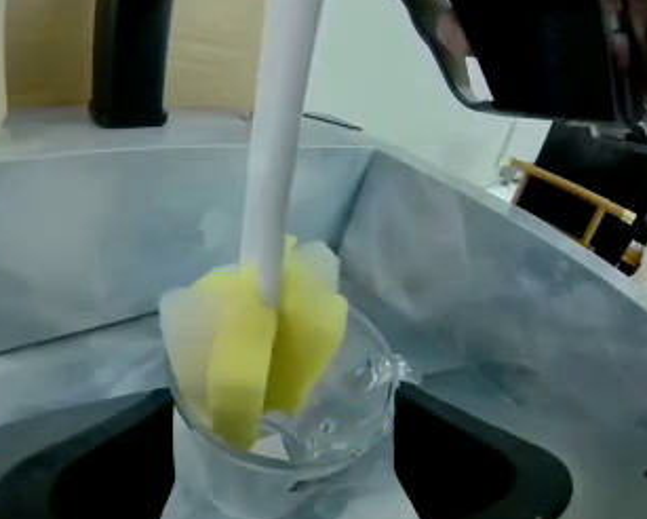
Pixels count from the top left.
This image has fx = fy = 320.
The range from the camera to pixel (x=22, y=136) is 12.4cm.
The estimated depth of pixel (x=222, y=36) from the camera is 25.6cm.
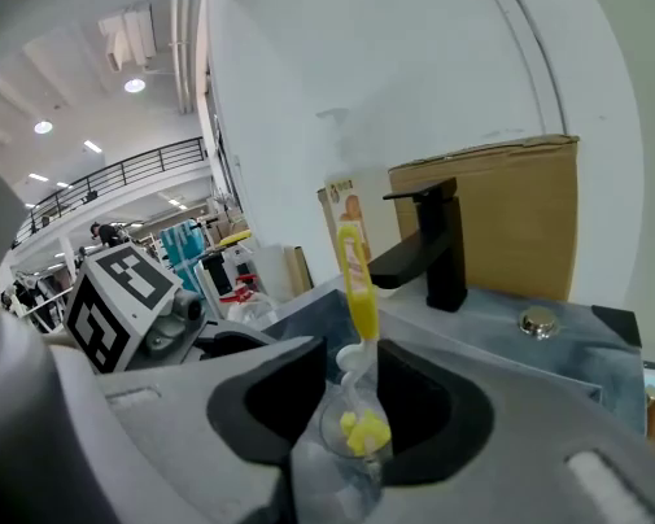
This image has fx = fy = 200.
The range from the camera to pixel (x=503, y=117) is 16.2cm.
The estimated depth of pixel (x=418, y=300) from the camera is 28.1cm.
